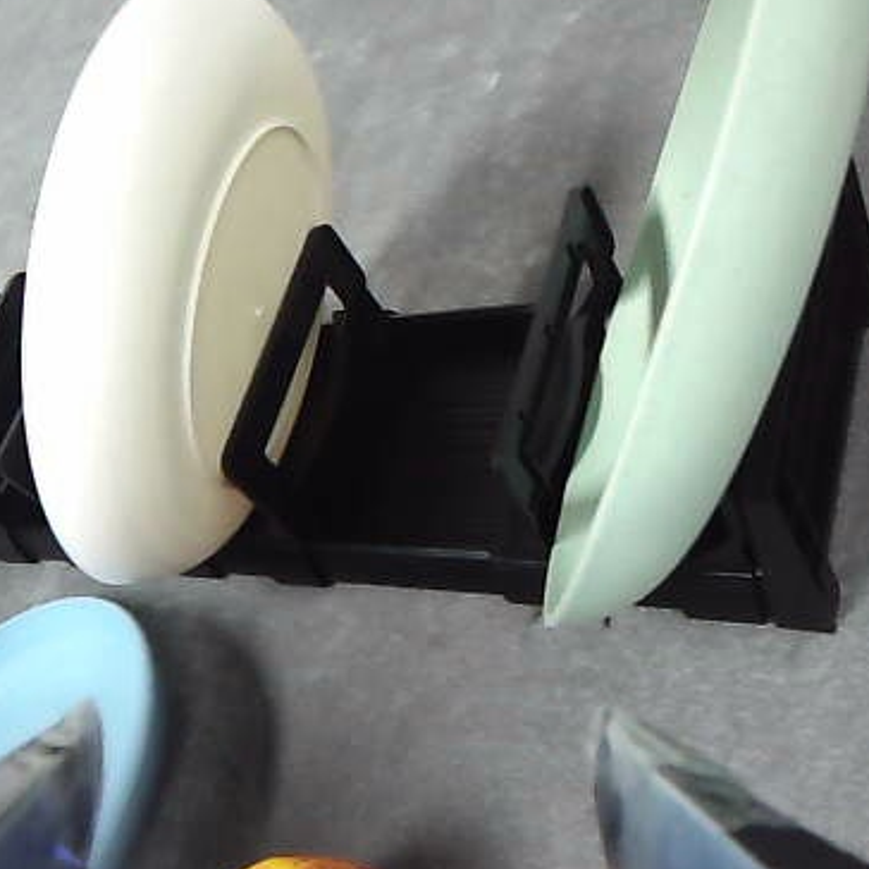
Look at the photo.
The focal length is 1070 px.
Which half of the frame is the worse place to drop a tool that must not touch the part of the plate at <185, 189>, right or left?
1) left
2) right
1
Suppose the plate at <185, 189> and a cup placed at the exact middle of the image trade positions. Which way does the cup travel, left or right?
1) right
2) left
2
